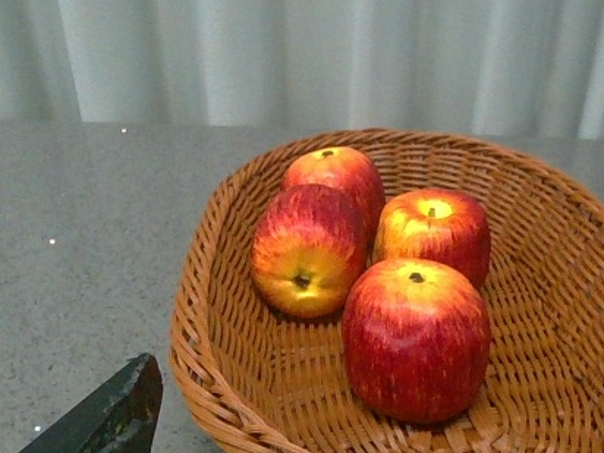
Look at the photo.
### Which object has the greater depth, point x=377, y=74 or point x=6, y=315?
point x=377, y=74

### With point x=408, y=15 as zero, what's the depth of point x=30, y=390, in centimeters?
about -30.9cm

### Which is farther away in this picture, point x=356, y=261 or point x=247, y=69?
point x=247, y=69

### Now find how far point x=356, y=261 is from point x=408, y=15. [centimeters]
about 39.4cm

